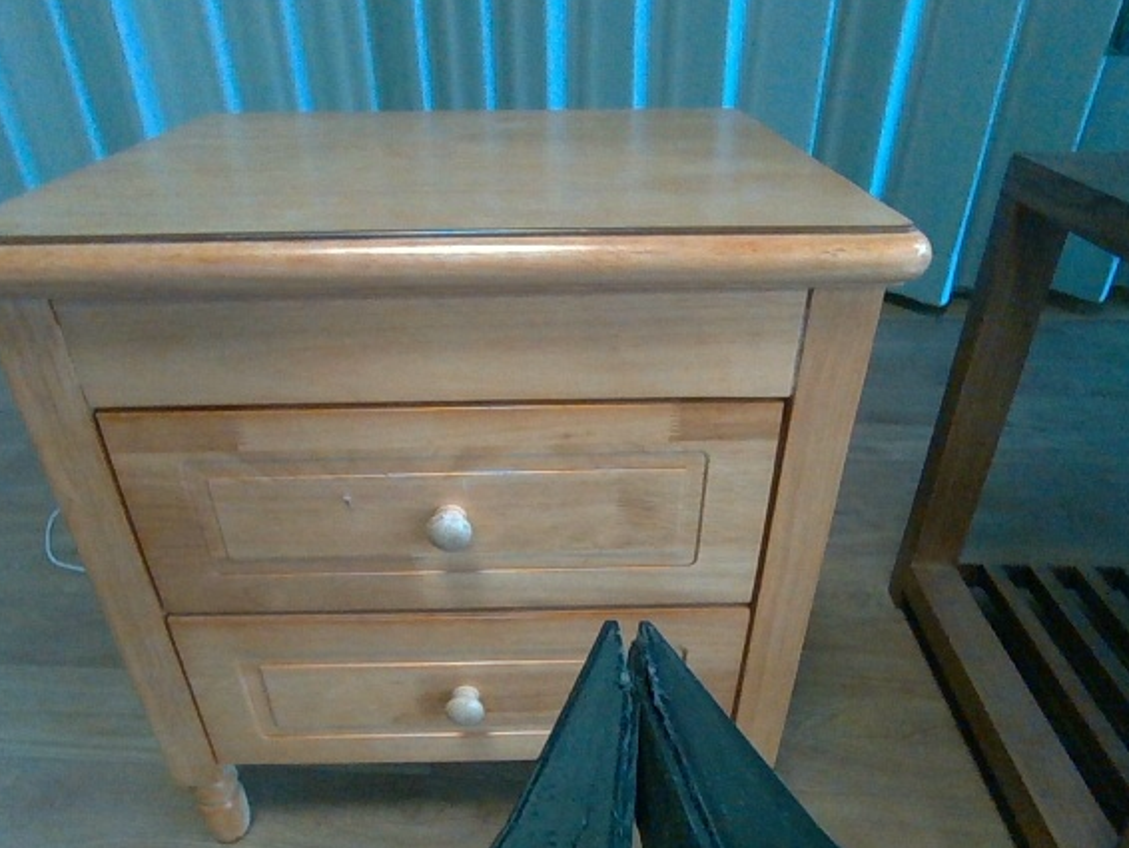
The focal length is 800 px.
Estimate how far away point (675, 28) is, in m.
1.34
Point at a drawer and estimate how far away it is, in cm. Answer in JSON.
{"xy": [603, 503], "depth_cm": 45.5}
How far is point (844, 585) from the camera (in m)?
0.90
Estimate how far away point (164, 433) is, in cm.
42.5
